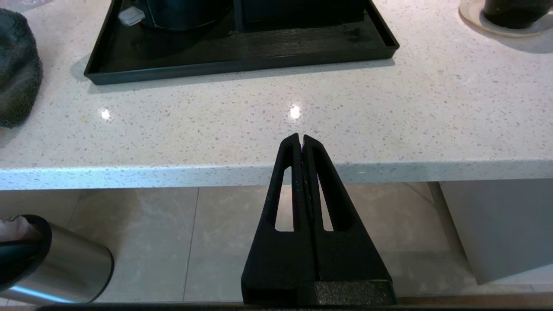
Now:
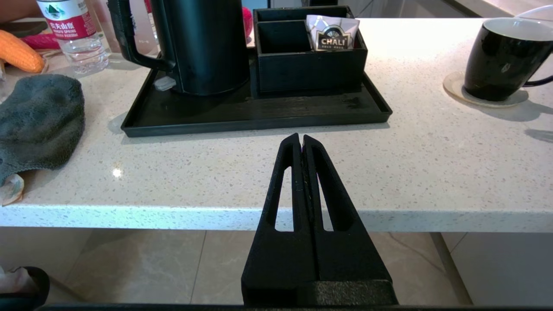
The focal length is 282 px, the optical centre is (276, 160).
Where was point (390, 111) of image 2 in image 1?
[397, 45]
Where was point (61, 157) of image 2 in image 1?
[17, 112]
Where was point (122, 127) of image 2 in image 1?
[86, 73]
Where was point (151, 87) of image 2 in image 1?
[116, 21]
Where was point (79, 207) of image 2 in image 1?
[49, 170]
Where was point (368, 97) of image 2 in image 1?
[371, 28]
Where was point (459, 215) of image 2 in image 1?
[466, 165]
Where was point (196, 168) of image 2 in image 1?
[177, 120]
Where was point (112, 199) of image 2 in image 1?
[86, 160]
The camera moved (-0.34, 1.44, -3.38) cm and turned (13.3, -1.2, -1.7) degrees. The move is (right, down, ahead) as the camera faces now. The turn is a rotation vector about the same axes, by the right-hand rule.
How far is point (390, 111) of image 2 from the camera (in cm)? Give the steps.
Match in image 1: (397, 45)
Lens distortion: small
Without the rotation = (397, 45) rotated by (-13.3, 1.2, 1.7) degrees = (399, 119)
Disparity in x = 399 − 390 = 9 px, too small to triangulate
Depth ≈ 38.3 cm
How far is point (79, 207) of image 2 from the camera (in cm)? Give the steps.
Match in image 1: (49, 170)
Lens distortion: small
Without the rotation = (49, 170) rotated by (-13.3, 1.2, 1.7) degrees = (50, 230)
Disparity in x = 50 − 79 = -29 px
Pixels from centre = 50 − 276 = -226 px
Depth = (focal length × move right − pixels from centre × move ahead) ÷ disparity = (282 × (-0.34) − (-226) × (-3.38)) ÷ (-29) = (-95.88 − 763.88) ÷ (-29) = -859.76 ÷ (-29) = 29.6 cm
